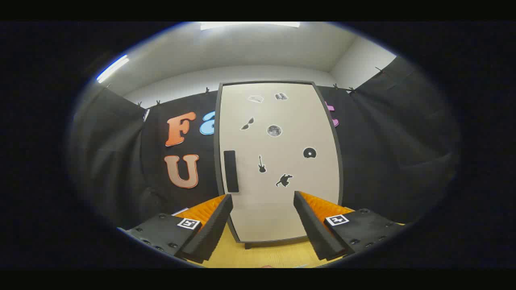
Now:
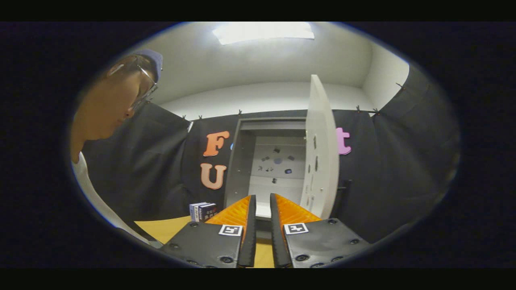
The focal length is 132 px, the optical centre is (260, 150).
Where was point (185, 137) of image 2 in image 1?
[141, 127]
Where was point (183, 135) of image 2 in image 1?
[138, 126]
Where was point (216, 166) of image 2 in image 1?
[184, 158]
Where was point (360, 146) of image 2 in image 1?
[345, 119]
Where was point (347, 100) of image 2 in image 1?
[317, 80]
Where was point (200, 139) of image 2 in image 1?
[159, 128]
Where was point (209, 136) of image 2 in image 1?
[169, 121]
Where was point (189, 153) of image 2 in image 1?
[148, 147]
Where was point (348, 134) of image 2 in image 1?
[332, 108]
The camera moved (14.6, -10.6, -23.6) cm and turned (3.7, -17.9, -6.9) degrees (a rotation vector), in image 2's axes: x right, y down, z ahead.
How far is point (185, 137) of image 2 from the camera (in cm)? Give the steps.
Same point in image 1: (141, 127)
Lens distortion: too large to triangulate
Estimated depth ≈ 139.9 cm
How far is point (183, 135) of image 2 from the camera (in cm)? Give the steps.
Same point in image 1: (138, 126)
Lens distortion: too large to triangulate
Estimated depth ≈ 137.3 cm
